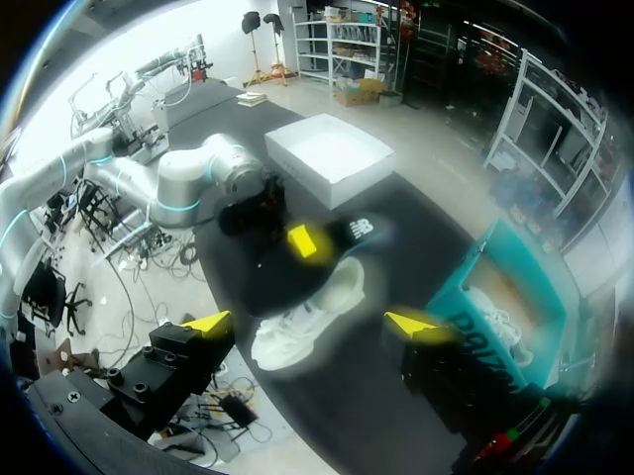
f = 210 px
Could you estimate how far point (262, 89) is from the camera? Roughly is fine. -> 139 in
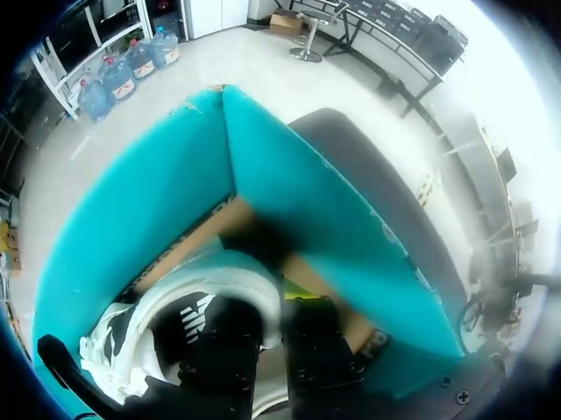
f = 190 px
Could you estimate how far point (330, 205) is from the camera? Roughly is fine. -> 3 in
